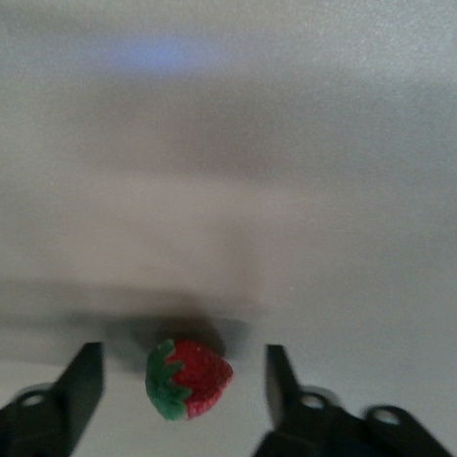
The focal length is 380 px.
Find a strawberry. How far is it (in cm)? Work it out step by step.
Position in the image: (187, 380)
Opposite edges: (154, 349), (212, 406)
Span in pixels = sqrt((212 - 154)^2 + (406 - 349)^2) = 81 px
Actual span ≈ 3.1 cm
Depth = focal length * actual span / span in pixels = 380 * 3.1 / 81 = 14.5 cm
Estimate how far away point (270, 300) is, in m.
0.16
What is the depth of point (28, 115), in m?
0.12
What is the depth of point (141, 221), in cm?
13.7
